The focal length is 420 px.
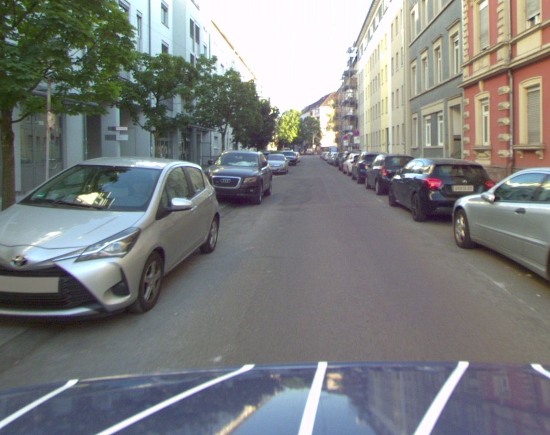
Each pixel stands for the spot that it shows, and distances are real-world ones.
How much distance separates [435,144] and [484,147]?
6.45 metres

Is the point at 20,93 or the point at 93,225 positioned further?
the point at 20,93

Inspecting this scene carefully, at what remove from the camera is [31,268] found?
3.89 metres

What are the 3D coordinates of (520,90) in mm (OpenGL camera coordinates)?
(7869, 4005, -12000)

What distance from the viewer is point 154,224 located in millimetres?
4787

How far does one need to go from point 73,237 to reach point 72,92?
7.41 meters

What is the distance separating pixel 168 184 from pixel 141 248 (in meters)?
1.20

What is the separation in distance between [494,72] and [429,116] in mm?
9842

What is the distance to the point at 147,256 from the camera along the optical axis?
4429 millimetres

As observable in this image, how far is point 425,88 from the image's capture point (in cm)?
2300

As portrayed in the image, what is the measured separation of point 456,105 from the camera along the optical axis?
17538 millimetres

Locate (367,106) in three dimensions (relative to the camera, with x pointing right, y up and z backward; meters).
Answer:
(11.06, 13.09, -46.78)

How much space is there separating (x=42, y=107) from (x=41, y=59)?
10.5 ft

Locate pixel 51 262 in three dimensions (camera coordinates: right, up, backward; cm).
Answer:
(-188, -35, -394)

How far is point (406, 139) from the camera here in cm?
2737

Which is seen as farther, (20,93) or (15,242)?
(20,93)

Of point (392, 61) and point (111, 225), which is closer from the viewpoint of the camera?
point (111, 225)

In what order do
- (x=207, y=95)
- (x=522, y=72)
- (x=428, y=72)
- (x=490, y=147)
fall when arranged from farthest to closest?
(x=207, y=95)
(x=428, y=72)
(x=490, y=147)
(x=522, y=72)

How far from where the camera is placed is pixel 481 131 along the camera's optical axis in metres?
15.1

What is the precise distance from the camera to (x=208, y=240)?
6.85 m

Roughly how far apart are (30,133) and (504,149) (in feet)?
54.7

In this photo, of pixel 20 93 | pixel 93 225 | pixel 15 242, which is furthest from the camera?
pixel 20 93

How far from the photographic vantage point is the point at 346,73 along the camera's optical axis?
56057 mm
